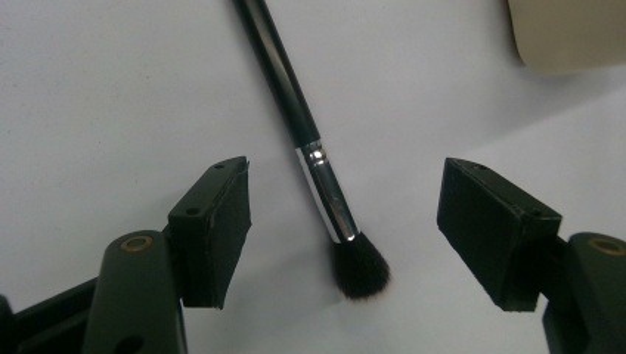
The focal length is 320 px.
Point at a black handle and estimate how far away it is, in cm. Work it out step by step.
Location: (254, 15)
Edge pixels: (265, 74), (290, 64)
Apparent span = sqrt((290 - 265)**2 + (74 - 64)**2) = 27 px
Actual span ~ 1.1 cm
Distance = focal length * actual span / apparent span = 320 * 1.1 / 27 = 13.0 cm
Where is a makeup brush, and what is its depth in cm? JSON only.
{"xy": [359, 264], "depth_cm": 14.2}
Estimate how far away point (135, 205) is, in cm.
12.7
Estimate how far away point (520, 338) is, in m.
0.201
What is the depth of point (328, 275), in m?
0.156
